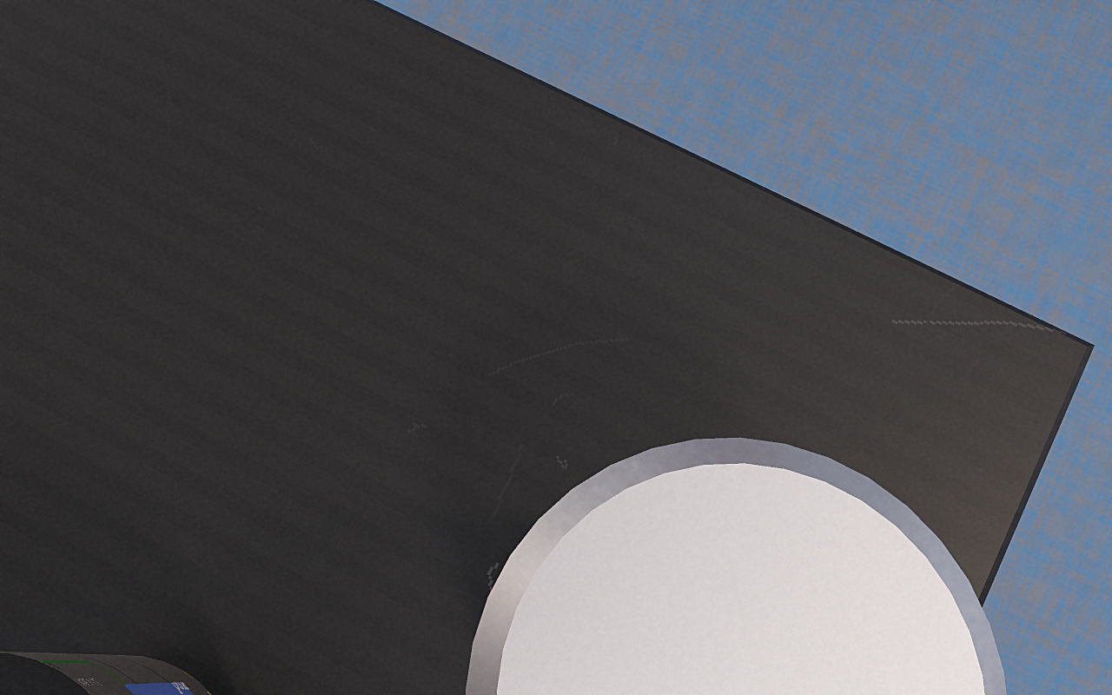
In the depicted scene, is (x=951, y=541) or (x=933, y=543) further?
(x=951, y=541)

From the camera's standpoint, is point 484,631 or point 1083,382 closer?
point 484,631

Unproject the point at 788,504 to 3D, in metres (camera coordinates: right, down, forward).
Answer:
(0.029, 0.019, 0.149)

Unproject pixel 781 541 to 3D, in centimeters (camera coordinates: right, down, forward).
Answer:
(2.8, 2.4, 14.8)

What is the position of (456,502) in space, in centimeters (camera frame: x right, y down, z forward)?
(-2.2, 3.5, 27.2)

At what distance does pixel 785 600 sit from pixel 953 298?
0.517 feet

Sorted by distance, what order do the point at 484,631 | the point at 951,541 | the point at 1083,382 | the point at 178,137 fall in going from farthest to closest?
the point at 1083,382 → the point at 178,137 → the point at 951,541 → the point at 484,631

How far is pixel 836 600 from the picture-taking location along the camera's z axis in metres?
0.15

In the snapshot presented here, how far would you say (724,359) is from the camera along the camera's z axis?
0.28m

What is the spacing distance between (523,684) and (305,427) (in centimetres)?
14.4

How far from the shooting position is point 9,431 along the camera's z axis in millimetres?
276

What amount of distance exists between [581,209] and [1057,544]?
31.33 inches

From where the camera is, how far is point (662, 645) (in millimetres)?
145

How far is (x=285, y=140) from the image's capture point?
29.4 cm

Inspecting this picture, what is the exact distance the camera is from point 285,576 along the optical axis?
0.27 metres

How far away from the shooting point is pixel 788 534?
0.486 feet

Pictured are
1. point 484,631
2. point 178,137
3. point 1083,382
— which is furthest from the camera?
point 1083,382

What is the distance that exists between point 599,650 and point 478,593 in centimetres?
12.5

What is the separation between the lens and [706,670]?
14.4 cm

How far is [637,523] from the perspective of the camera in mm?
149

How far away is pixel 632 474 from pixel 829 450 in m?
0.13

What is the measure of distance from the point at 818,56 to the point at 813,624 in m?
0.99

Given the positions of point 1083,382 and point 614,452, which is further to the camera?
point 1083,382
